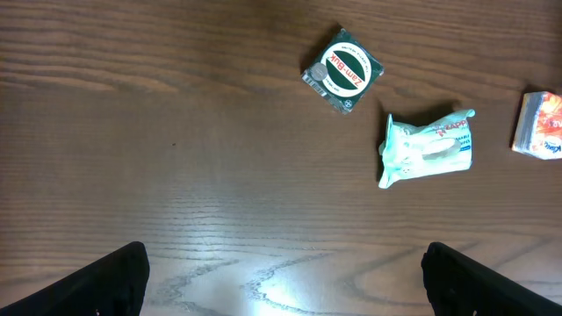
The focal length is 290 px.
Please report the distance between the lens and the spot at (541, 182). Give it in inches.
Depth: 14.6in.
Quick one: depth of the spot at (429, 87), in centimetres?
33.8cm or so.
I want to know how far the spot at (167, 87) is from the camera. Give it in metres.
It's 0.294m away.
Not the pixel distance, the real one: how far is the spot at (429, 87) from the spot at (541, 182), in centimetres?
They're about 20.4cm apart.
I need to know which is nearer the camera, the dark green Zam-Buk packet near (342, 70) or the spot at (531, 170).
That would be the dark green Zam-Buk packet near (342, 70).
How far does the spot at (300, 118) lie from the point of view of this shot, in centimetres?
I'd estimate 31.7cm.
